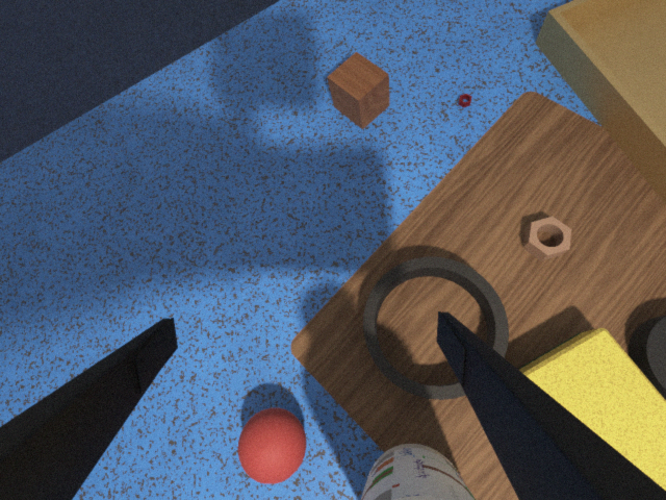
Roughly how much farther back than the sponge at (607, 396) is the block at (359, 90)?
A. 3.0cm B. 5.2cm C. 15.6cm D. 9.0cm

D.

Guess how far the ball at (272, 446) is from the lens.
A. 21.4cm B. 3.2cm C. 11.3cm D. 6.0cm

A.

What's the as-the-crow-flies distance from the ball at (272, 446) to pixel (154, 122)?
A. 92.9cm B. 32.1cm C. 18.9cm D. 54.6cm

B.

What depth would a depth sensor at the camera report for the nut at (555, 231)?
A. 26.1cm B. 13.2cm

A.

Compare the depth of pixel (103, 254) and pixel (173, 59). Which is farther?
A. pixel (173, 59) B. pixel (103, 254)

A.

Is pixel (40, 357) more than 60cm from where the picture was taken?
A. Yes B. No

B.

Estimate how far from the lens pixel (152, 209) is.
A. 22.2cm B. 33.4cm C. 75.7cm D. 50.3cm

B.

